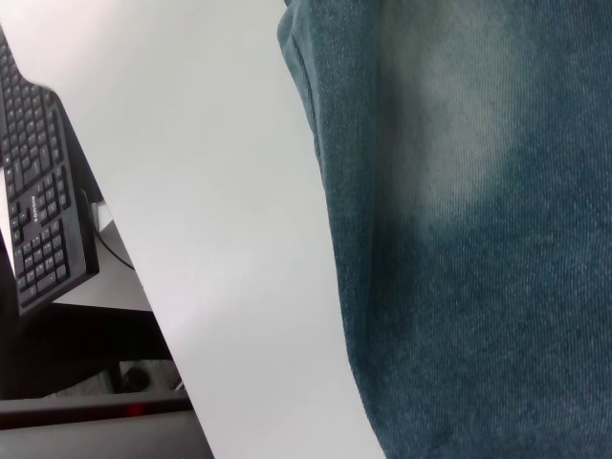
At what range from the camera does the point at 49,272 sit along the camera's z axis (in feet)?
2.18

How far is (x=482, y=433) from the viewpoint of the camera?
20.8cm

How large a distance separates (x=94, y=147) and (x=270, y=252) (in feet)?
0.51

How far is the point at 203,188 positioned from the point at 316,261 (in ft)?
0.27

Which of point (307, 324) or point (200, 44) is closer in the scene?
point (307, 324)

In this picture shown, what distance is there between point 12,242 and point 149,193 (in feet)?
1.57

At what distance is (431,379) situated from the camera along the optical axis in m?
0.22

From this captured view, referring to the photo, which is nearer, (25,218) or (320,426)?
(320,426)

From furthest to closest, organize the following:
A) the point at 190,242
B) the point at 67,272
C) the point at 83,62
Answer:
1. the point at 67,272
2. the point at 83,62
3. the point at 190,242

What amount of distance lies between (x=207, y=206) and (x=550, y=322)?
174 mm

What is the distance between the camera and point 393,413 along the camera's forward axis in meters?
0.22

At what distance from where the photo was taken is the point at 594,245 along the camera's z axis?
0.20 metres

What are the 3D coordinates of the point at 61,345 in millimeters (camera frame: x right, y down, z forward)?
(-355, 163, 828)

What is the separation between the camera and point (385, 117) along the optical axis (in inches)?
9.75

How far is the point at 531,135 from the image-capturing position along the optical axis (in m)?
0.21

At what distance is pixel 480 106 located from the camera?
226 mm

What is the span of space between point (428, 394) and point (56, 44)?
343 millimetres

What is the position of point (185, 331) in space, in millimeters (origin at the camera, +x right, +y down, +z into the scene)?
(-64, 51, 294)

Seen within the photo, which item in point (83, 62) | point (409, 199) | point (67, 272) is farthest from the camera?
point (67, 272)

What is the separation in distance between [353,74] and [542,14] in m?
0.07

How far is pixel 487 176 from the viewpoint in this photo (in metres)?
0.22

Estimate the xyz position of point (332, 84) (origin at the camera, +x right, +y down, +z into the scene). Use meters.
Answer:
(0.008, -0.059, 0.235)

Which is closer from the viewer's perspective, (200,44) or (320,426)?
(320,426)
